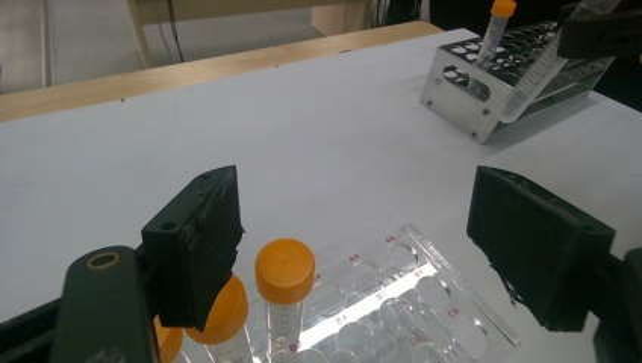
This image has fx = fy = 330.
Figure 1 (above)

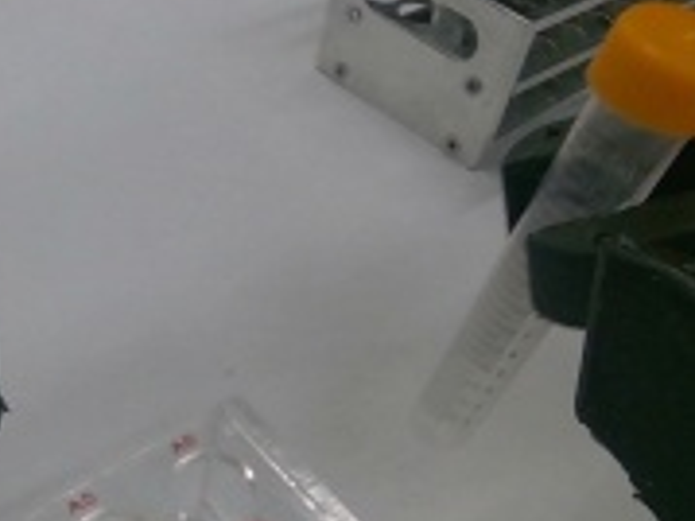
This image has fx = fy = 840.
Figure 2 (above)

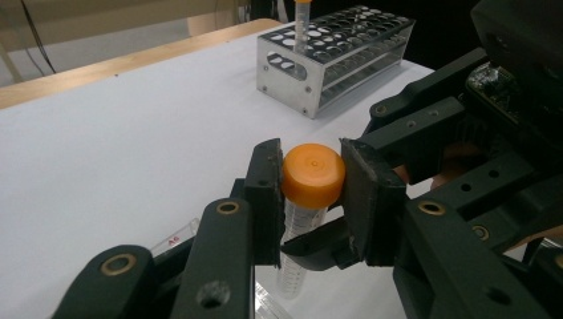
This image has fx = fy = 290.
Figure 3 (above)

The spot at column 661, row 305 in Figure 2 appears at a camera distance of 3.7 inches.
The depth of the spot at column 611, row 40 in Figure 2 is 5.3 inches.
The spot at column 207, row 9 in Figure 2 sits 17.9 inches from the camera.
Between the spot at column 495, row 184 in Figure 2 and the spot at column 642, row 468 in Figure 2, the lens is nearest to the spot at column 642, row 468 in Figure 2.
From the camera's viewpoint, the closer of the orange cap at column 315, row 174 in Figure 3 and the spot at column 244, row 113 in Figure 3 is the orange cap at column 315, row 174 in Figure 3.
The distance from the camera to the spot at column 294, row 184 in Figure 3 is 3.8 inches.
